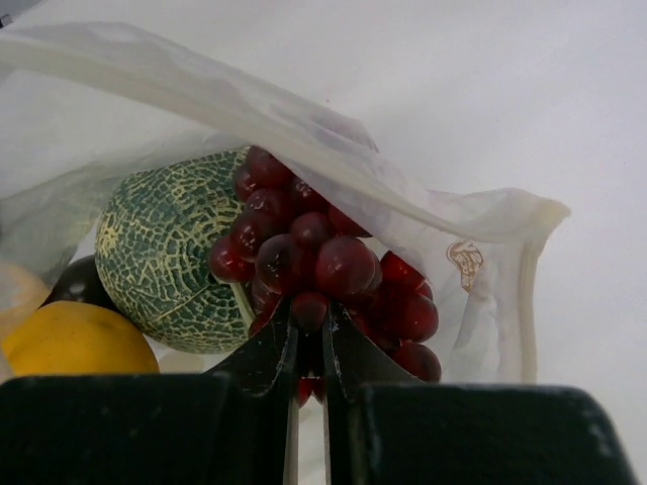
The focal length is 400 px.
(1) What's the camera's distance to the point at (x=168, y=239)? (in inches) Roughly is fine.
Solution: 7 in
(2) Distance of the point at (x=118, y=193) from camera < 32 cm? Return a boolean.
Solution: True
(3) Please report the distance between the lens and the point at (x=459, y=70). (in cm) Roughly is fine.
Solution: 31 cm
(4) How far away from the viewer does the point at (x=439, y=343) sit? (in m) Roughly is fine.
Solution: 0.26 m
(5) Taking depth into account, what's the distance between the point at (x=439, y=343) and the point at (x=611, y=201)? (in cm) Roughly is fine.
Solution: 15 cm
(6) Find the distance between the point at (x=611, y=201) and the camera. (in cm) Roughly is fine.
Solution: 27 cm
